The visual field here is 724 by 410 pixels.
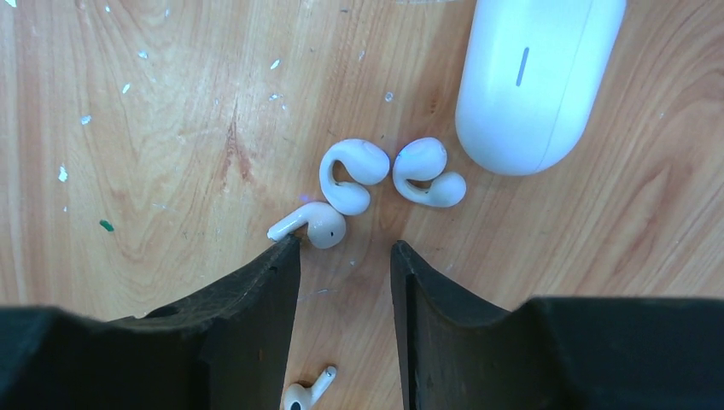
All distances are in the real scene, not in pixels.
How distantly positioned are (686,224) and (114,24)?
223 millimetres

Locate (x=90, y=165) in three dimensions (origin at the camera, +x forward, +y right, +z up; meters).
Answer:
(0.141, -0.104, 0.015)

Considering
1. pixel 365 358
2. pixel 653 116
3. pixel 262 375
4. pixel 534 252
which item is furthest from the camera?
pixel 365 358

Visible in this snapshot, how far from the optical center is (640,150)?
0.434ft

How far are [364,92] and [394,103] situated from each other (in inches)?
0.44

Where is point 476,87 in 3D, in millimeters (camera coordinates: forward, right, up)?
(107, 35, 34)

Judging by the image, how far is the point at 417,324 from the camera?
0.248ft

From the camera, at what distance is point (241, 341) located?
7.4 centimetres

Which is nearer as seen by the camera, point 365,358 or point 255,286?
point 255,286

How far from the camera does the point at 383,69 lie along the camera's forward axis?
4.88 inches

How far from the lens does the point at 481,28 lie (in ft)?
0.34

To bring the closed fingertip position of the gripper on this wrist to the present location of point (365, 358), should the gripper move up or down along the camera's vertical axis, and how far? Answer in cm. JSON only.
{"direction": "down", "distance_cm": 5.7}

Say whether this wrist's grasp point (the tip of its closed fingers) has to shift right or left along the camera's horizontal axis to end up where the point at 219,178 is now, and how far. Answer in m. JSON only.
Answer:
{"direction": "left", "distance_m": 0.048}

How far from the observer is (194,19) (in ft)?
0.39

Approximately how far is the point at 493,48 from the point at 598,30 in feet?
0.09

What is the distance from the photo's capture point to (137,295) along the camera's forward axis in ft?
0.54

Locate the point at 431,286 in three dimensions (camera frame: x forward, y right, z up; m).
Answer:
(0.094, 0.019, -0.022)

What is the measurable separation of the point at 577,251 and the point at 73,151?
0.20 meters

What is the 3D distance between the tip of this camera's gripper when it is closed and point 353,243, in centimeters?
0.5

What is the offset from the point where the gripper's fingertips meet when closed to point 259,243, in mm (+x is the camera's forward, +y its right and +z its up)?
(3, -35, 1)

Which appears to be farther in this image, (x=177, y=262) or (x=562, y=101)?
(x=177, y=262)

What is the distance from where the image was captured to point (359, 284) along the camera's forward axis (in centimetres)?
16.0

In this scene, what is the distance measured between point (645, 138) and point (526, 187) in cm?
4.4

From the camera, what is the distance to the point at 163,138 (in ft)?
0.45

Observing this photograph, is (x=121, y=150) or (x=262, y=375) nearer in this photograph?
(x=262, y=375)

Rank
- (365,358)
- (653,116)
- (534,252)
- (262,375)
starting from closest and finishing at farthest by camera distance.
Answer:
(262,375) → (653,116) → (534,252) → (365,358)

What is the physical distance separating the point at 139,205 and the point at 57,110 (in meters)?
0.04
